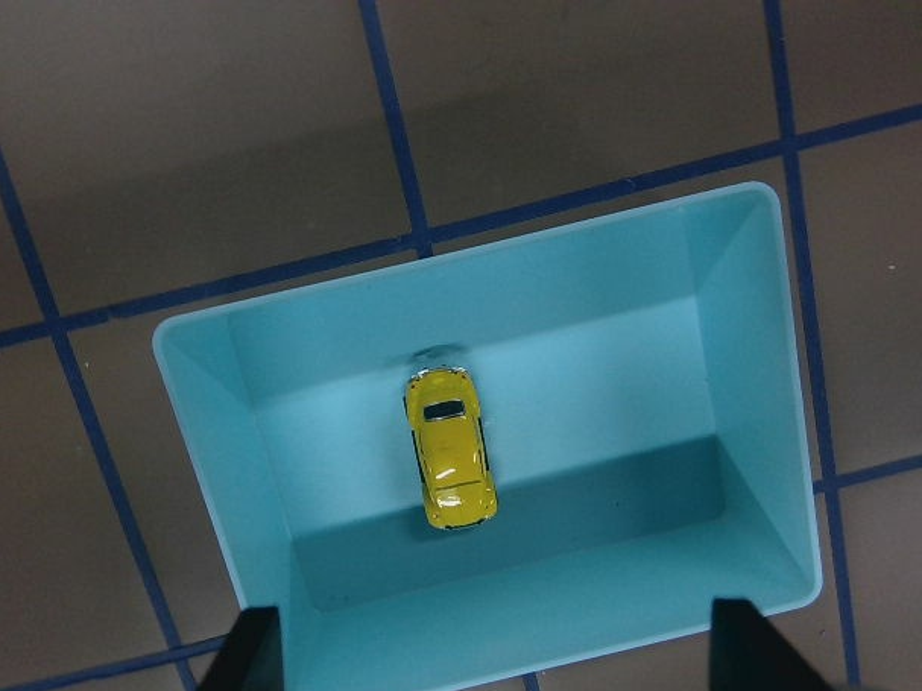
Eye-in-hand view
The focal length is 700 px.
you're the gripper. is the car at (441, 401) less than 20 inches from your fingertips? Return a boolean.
true

